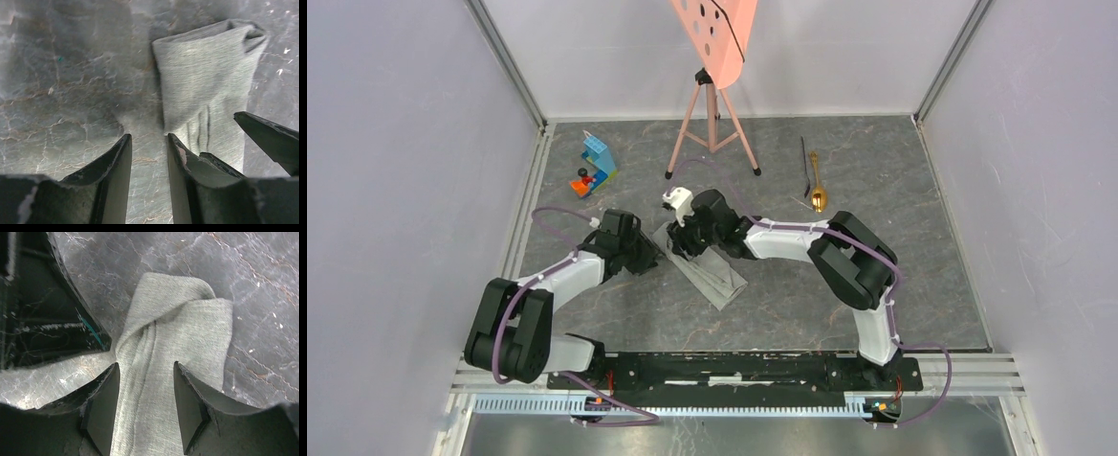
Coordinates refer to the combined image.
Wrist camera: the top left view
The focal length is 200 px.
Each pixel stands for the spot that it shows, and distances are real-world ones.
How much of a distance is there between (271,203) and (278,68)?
0.25 meters

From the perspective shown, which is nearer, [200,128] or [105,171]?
[105,171]

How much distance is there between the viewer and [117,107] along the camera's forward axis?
14.0 cm

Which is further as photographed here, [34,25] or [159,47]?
[159,47]

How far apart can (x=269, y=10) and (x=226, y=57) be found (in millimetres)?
92

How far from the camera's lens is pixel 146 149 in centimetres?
17.5

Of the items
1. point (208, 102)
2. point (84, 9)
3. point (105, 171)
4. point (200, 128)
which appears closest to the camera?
point (105, 171)

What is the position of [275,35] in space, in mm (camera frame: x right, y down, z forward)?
(125, -76, 197)

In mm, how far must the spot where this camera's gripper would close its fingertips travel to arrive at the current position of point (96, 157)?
41

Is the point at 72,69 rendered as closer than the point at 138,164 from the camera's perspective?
Yes

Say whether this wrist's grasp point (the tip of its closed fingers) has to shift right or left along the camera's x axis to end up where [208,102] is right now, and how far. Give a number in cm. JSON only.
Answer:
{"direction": "right", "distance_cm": 4.2}

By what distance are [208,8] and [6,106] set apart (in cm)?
14.0

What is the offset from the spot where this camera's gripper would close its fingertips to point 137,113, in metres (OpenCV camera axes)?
(-0.008, -0.018, 0.002)

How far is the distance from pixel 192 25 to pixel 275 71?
14.6 cm

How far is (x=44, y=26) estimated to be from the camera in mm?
97

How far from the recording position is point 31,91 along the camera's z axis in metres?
0.11

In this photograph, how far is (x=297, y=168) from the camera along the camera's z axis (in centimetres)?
14.9

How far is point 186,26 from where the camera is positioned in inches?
5.45

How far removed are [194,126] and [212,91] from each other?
0.04 metres

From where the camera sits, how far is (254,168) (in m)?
0.34

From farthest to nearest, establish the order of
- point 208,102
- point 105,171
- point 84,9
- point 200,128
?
point 200,128
point 208,102
point 84,9
point 105,171

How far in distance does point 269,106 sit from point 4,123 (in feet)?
0.92

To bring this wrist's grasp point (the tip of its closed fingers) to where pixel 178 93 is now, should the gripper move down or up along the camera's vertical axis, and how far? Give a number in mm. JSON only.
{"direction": "up", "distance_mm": 31}

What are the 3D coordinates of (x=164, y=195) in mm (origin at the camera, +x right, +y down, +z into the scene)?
(17, 95, 228)

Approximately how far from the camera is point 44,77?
4.22 inches

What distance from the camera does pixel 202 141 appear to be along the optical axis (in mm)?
178

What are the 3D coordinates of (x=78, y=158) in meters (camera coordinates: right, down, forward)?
(-0.050, 0.033, 0.143)
